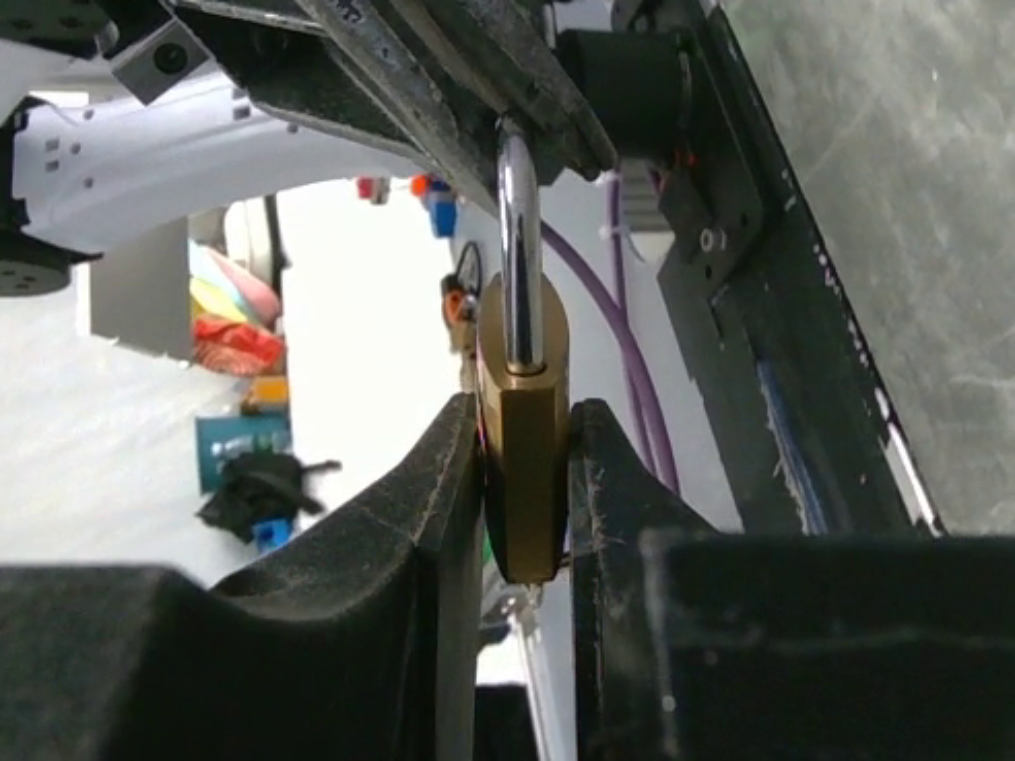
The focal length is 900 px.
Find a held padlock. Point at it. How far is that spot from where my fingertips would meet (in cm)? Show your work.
Where the fingertips would meet: pixel (538, 411), depth ≈ 14.9 cm
Held padlock: pixel (522, 452), depth ≈ 11.4 cm
Forward = object depth - fingertip depth = 11.4 - 14.9 = -3.5 cm
Right of the fingertips ≈ -0.1 cm
Down from the fingertips ≈ 0.1 cm
Total distance = √(forward² + right² + down²) = √((-3.5)² + (-0.1)² + 0.1²) = 3.5 cm
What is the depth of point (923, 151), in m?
0.297
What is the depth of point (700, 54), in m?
0.420
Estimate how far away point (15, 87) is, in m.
0.301
